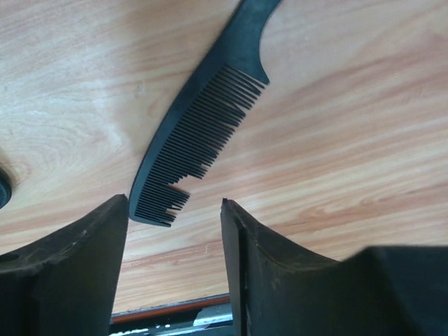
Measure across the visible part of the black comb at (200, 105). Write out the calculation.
True size: about 3.4 cm
Edge pixels: (180, 92), (234, 129)
Size in the image = sqrt((234 - 180)^2 + (129 - 92)^2) = 65 px
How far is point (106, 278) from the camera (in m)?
0.10
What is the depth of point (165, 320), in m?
0.28
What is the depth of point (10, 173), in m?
0.17
